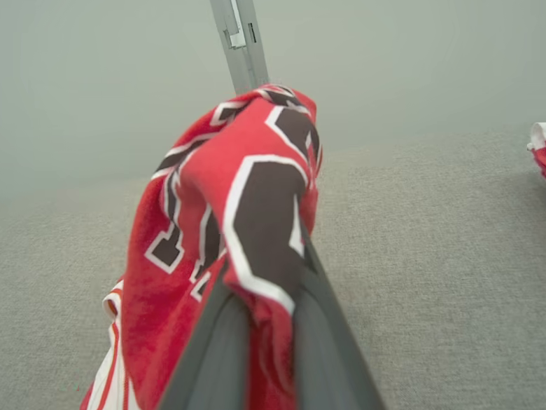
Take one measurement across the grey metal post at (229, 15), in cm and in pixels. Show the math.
Physical size ~ 6.9 cm
Endpoints: (215, 19), (254, 9)
Size in the image = sqrt((254 - 215)**2 + (19 - 9)**2) = 40 px
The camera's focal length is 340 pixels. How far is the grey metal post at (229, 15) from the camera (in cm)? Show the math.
Depth = focal length * physical size / size in the image = 340 * 6.9 / 40 = 58.6 cm
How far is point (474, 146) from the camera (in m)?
0.359
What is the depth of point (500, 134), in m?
0.367
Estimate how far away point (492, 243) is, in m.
0.241
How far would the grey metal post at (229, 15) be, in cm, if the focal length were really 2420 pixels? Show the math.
Depth = focal length * physical size / size in the image = 2420 * 6.9 / 40 = 417.4 cm
